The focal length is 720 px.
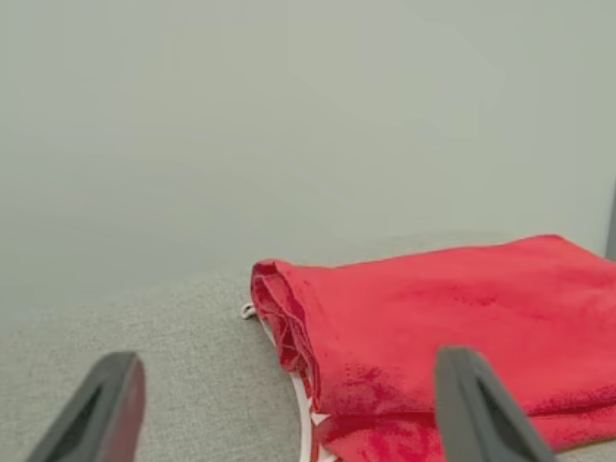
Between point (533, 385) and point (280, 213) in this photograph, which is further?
point (280, 213)

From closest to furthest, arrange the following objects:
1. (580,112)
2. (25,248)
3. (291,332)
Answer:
(291,332) < (25,248) < (580,112)

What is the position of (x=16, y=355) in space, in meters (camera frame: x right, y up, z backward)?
(-0.162, -0.069, -0.389)

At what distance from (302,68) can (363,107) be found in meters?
0.083

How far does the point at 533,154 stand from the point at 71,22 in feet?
1.819

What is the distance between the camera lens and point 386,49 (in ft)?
2.649

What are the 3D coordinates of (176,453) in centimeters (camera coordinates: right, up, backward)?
(-5.6, -9.5, -29.8)

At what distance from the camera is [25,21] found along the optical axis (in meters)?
0.676

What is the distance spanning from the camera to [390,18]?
0.796 m

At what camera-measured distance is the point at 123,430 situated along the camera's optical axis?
0.094m

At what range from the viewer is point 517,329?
0.346 metres

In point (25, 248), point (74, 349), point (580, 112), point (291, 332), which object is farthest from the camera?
point (580, 112)

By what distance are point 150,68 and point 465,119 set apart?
1.198ft

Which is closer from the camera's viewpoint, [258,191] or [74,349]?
[74,349]

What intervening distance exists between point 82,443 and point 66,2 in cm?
67.1

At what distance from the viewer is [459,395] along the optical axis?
10.0 centimetres

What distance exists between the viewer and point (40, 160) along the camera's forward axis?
72.1cm

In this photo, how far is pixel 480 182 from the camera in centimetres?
90.6

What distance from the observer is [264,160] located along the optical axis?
2.629 ft

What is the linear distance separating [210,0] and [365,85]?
0.624 ft

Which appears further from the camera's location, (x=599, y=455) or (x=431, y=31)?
(x=431, y=31)

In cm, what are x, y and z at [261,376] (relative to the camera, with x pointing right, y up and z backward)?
(-2.3, -7.1, -35.1)

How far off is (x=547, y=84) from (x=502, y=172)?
111 millimetres
